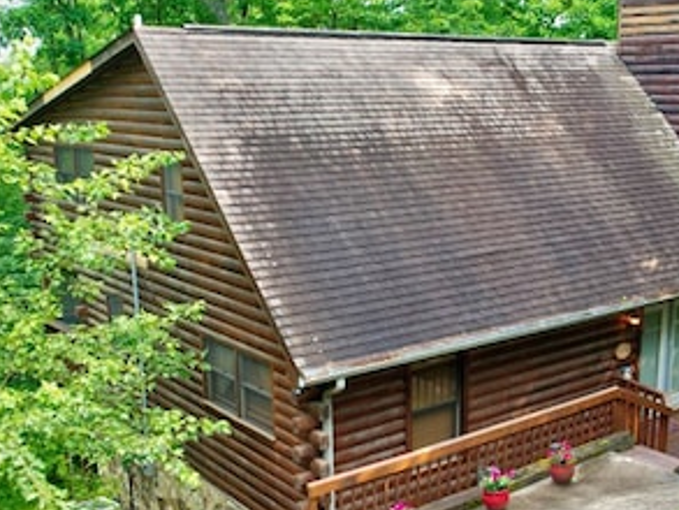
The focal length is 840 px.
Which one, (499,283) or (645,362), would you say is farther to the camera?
(645,362)

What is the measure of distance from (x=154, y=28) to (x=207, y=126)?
1.90 meters

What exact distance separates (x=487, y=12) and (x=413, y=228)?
1436cm

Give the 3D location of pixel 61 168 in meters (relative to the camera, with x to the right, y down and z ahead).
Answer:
(-5.04, -1.56, 15.96)

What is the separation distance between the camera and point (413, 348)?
9793mm

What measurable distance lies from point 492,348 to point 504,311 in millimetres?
634

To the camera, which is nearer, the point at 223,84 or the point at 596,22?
the point at 223,84

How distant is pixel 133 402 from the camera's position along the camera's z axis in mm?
10029

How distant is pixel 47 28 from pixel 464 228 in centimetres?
1622

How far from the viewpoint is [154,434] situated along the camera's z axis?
33.0ft

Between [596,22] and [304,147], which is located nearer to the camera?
[304,147]

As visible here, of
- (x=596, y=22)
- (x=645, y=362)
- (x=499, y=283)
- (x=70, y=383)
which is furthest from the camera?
(x=596, y=22)

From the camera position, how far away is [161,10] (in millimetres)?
23763

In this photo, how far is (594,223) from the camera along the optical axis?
12847mm

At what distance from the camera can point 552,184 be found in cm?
1324

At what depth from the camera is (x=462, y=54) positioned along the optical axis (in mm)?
14950

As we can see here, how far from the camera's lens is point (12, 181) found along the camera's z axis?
9.53 metres

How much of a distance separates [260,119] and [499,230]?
3.65 m

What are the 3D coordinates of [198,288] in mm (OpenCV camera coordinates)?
(-1908, 475, 11667)

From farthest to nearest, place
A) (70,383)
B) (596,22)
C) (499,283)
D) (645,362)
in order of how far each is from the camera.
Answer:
(596,22) > (645,362) > (499,283) > (70,383)

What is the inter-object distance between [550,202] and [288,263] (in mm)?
4875

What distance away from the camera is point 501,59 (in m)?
15.3

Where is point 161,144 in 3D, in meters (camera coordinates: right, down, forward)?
(-2.47, -1.52, 12.16)
